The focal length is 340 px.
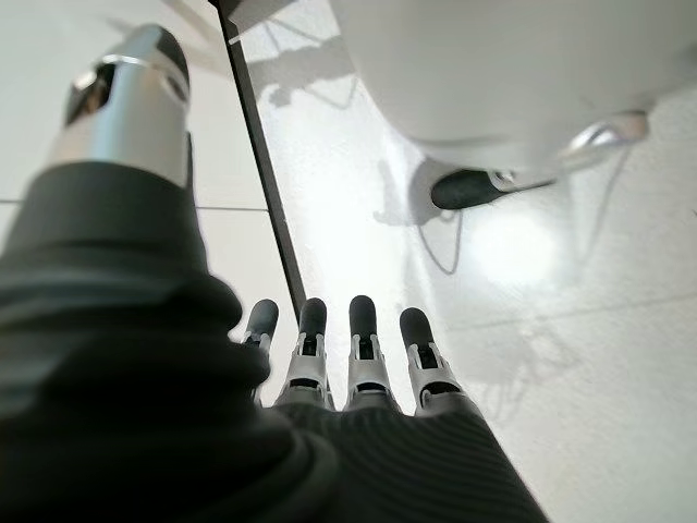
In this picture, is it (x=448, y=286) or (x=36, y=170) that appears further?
(x=448, y=286)

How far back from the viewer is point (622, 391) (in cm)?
53.5

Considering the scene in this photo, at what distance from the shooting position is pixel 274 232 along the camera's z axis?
2.083 feet

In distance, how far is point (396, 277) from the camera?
629mm

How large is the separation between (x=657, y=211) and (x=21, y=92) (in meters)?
0.77

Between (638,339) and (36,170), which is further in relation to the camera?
(638,339)

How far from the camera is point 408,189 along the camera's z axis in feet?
2.00

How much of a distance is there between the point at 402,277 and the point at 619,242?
31.9 cm

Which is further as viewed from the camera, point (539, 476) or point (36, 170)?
point (539, 476)

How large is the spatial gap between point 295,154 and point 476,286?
16.16 inches

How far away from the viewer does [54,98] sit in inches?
12.80

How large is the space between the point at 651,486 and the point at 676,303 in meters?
0.28

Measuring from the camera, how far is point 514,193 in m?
0.56

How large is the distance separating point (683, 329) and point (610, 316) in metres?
0.09

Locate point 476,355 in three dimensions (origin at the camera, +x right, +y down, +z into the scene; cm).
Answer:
(26.0, 19.8, 60.1)

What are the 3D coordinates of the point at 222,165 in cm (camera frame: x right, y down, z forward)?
(-15.8, -11.7, 51.7)

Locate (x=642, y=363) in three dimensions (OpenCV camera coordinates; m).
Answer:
(0.472, 0.182, 0.525)

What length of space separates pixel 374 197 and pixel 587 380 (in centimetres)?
44.7

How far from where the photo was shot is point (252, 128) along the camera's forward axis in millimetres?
640

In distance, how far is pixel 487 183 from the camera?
21.23 inches

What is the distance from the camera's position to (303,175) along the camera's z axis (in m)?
0.66
